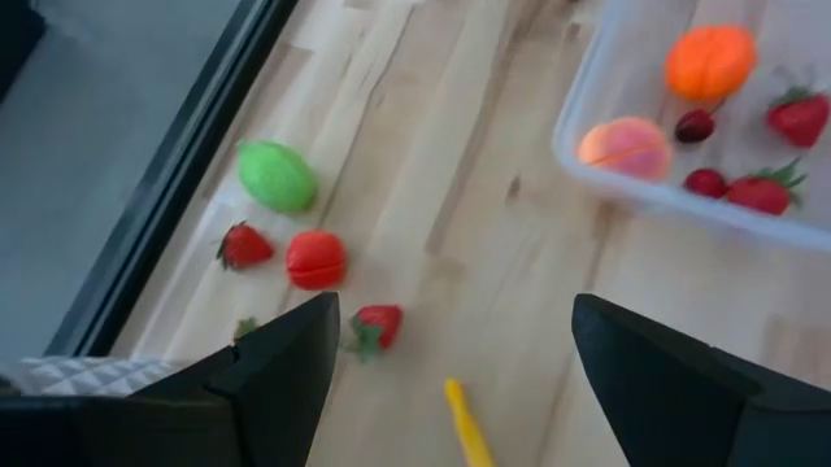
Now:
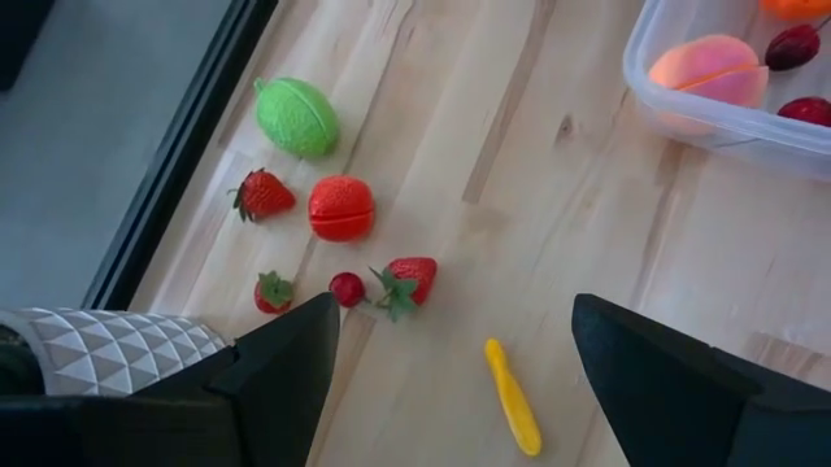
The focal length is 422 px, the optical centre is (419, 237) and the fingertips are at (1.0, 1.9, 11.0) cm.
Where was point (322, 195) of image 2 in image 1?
[299, 248]
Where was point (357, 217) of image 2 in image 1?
[330, 268]
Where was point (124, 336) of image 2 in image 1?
[111, 382]
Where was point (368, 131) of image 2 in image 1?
[341, 189]
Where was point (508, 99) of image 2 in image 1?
[465, 161]
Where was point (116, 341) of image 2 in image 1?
[104, 388]
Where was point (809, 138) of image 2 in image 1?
[706, 207]
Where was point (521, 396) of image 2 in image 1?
[478, 430]
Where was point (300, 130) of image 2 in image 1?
[279, 189]
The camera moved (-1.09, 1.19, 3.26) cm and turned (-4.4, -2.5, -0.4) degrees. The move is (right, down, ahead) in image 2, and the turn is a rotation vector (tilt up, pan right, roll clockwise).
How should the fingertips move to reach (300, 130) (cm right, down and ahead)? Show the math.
In image 1: (279, 189)
Lens distortion: small
Corrected for the turn = (279, 189) rotated by (4.4, 2.5, 0.4) degrees = (298, 156)
Disparity in y = 156 − 130 = 26 px
Pixels from centre = 156 − 237 = -81 px
Depth = (focal length × move down − pixels from centre × move ahead) / disparity = (422 × 1.19 − (-81) × 3.26) / 26 = (502.18 − (-264.06)) / 26 = 766.24 / 26 = 29.5 cm
Right of the camera = (x − centre x) × depth / focal length = (300 − 419) × 29.5 / 422 = -8.3 cm
Down from the camera = (y − centre y) × depth / focal length = (130 − 237) × 29.5 / 422 = -7.5 cm
Offset = (right, down, depth) − fingertips = (-8.3, -7.5, 29.5) − (1.0, 1.9, 11.0) = (-9.3, -9.4, 18.5) cm
Between the fingers? no
